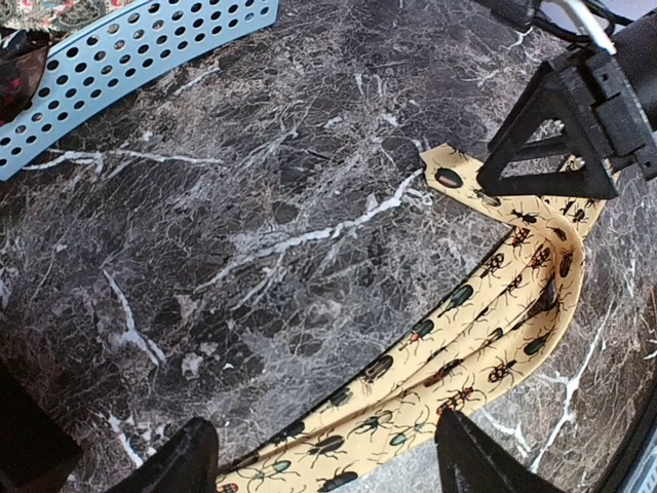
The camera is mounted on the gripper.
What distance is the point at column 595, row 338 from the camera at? About 24.0 centimetres from the camera.
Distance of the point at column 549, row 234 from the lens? About 24.2 centimetres.
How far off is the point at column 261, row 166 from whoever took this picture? Looks like 23.2 centimetres.
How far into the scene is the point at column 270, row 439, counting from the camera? 18.8 centimetres.
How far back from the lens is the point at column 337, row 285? Close to 21.9 centimetres.
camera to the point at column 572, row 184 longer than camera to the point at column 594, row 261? No
